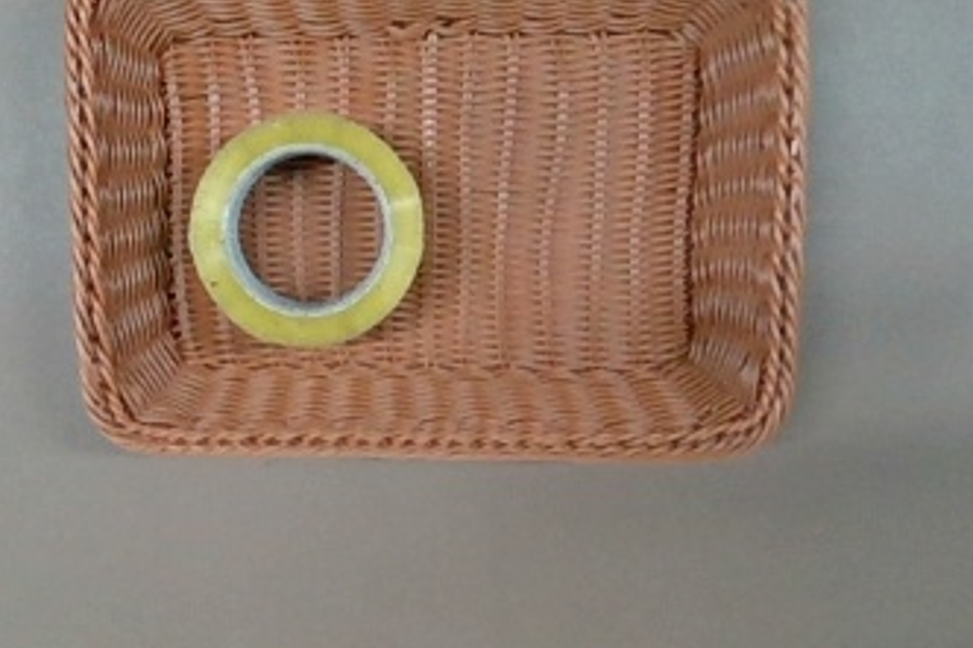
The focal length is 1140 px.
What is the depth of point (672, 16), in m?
0.563
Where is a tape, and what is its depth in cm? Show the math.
Position in the image: (244, 297)
Edges: (307, 112), (307, 347)
Size in the image = 347 - 112 = 235 px
Real size ≈ 11.7 cm
Distance from the camera = focal length × real size / size in the image = 1140 × 11.7 / 235 = 56.8 cm
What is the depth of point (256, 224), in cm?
60.1
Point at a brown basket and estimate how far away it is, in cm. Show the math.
Position in the image: (590, 98)
Edges: (74, 194), (801, 194)
Size in the image = 801 - 74 = 727 px
Real size ≈ 34.2 cm
Distance from the camera = focal length × real size / size in the image = 1140 × 34.2 / 727 = 53.6 cm
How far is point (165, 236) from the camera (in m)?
0.599
